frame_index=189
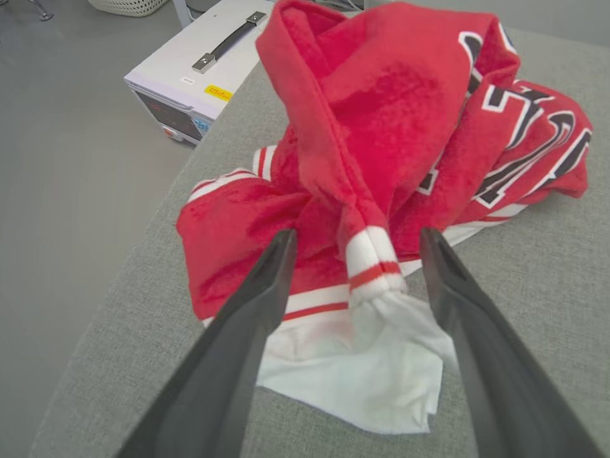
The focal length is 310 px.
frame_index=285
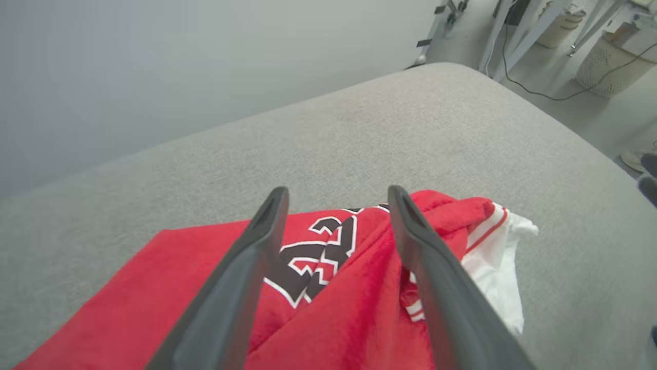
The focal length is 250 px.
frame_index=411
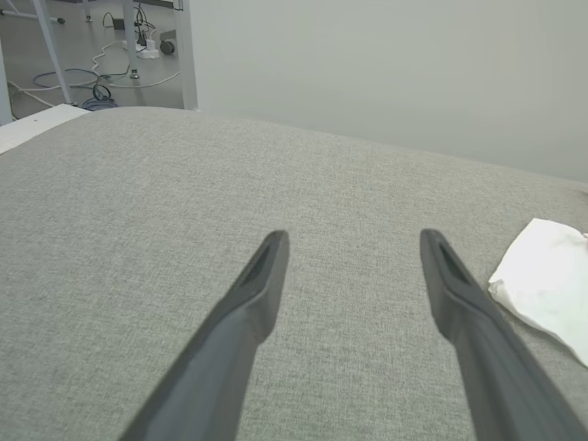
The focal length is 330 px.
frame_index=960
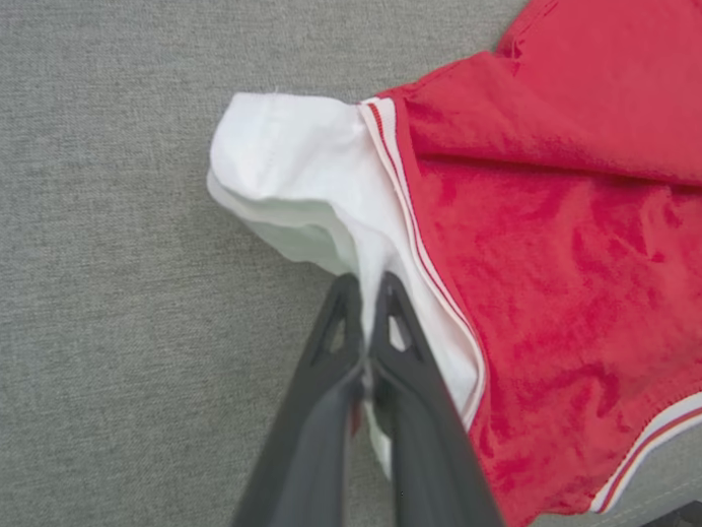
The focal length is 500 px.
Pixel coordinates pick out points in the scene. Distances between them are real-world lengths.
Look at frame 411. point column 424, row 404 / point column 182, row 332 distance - 13.6 cm
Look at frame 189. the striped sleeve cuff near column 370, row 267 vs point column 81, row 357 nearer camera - the striped sleeve cuff near column 370, row 267
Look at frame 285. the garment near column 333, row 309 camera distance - 17.0 cm
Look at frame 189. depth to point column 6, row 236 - 73.0 cm
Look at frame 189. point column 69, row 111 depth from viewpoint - 87.4 cm
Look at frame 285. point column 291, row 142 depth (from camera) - 32.1 cm
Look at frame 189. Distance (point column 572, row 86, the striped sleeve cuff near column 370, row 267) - 25.5 cm
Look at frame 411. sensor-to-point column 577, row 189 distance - 36.8 cm
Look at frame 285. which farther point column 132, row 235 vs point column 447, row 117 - point column 447, row 117
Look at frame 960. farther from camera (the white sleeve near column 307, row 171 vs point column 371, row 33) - point column 371, row 33
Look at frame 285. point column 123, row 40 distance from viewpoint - 36.8 cm
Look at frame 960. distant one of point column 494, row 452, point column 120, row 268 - point column 494, row 452
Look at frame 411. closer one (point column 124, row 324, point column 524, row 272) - point column 124, row 324
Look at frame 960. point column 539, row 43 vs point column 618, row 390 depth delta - 3.3 cm
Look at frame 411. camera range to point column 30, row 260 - 22.7 cm
